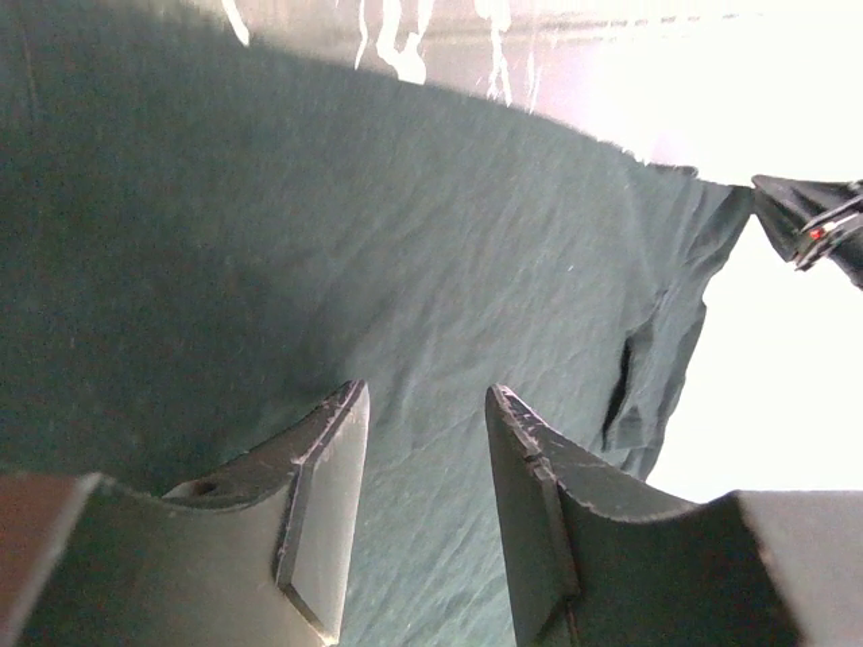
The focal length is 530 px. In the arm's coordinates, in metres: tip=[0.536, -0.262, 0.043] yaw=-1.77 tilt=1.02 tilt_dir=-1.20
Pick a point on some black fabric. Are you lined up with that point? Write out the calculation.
Black fabric: at (337, 229)
Spot straight below the gripper: (370, 374)
Offset right in the image ~ -0.013 m
Offset up in the image ~ 0.047 m
Image right, in the arm's axes = (cos(yaw), sin(yaw)) = (cos(-1.77), sin(-1.77)) = (-0.198, -0.980)
Image up, in the arm's axes = (-sin(yaw), cos(yaw)) = (0.980, -0.198)
Move = offset right * image right + offset up * image up = -0.013 * (-0.198, -0.980) + 0.047 * (0.980, -0.198) = (0.049, 0.003) m
New position = tip + move = (0.536, -0.262) + (0.049, 0.003) = (0.585, -0.259) m
Distance to move = sqrt(0.049**2 + 0.003**2) = 0.049 m
Lined up (within 0.02 m)? 0.049 >= 0.02, so no
